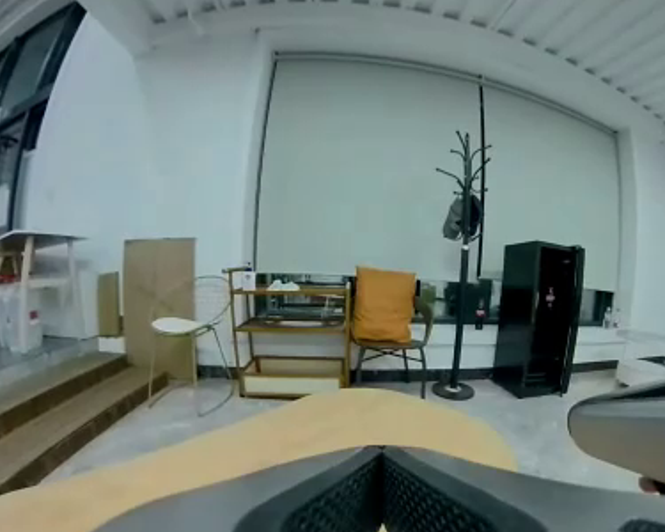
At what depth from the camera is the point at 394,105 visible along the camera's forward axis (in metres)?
2.069

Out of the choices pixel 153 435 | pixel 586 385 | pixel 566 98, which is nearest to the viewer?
pixel 153 435

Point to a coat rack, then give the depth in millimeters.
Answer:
(463, 219), 1623 millimeters

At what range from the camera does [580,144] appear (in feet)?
6.504

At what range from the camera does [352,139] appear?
207.0 centimetres

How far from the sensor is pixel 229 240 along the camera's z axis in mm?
1888

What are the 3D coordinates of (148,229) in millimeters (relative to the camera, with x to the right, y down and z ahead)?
(-1381, -310, 1912)

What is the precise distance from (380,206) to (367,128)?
64.7 centimetres

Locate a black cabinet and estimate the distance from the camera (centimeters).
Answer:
[541,316], 150.5 centimeters

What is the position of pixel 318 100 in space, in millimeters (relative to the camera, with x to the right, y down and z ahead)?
(-147, -1343, 2099)

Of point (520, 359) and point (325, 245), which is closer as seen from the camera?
point (520, 359)

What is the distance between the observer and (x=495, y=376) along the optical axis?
1674 mm

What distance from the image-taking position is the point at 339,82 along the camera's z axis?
6.883 feet

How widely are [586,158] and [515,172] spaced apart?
3.233ft

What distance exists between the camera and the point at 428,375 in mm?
1799

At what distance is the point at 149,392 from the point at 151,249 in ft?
3.339

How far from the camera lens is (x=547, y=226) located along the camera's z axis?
1968mm

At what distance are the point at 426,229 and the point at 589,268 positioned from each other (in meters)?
1.778

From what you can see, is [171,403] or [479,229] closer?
[171,403]
